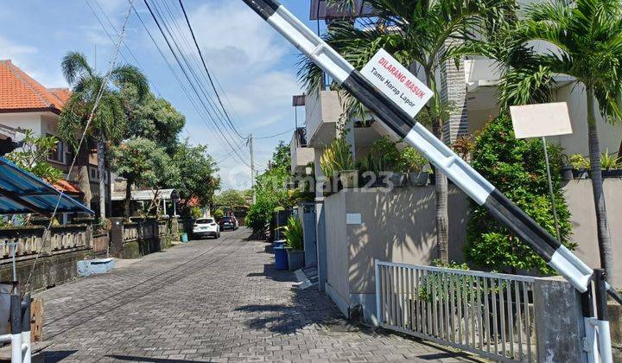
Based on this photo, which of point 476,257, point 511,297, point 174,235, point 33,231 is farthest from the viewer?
point 174,235

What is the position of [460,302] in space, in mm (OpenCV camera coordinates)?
(1767, 1439, 5934)

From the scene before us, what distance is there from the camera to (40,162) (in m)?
16.2

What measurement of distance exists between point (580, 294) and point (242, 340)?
4641mm

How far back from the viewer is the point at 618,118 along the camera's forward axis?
7.04m

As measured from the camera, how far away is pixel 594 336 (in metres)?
3.72

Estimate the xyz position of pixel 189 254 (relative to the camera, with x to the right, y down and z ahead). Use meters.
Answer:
(-5.68, 3.42, 23.44)

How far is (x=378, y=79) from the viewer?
13.5 feet

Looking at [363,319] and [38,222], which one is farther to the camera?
[38,222]

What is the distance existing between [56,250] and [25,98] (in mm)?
13060

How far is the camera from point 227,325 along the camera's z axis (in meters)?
8.08

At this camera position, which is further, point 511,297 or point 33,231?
point 33,231

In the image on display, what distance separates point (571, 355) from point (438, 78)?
348 inches

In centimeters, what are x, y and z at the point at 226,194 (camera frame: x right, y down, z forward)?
(-1145, 170, 6806)

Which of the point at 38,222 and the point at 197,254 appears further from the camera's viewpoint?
the point at 197,254

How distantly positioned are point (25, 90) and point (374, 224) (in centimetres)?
2330

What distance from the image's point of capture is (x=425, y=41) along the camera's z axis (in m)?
7.13

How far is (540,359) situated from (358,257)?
3.53m

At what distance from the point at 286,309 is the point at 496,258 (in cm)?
407

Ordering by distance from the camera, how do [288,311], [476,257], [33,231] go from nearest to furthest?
[476,257] → [288,311] → [33,231]

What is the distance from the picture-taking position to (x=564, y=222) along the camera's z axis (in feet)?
22.5

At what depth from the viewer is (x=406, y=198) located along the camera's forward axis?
777 cm

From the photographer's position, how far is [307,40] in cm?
427
